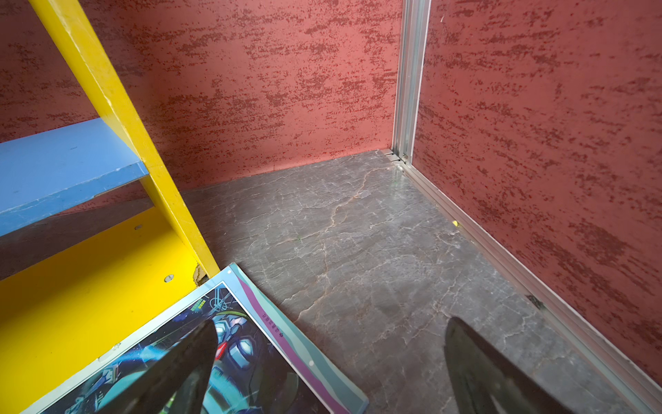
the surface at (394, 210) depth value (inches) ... 12.9
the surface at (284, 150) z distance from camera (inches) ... 18.3
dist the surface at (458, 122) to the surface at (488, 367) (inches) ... 14.4
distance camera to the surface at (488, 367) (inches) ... 2.8
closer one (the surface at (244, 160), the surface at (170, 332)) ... surface at (170, 332)
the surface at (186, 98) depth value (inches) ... 14.8
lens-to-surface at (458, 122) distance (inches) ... 14.2
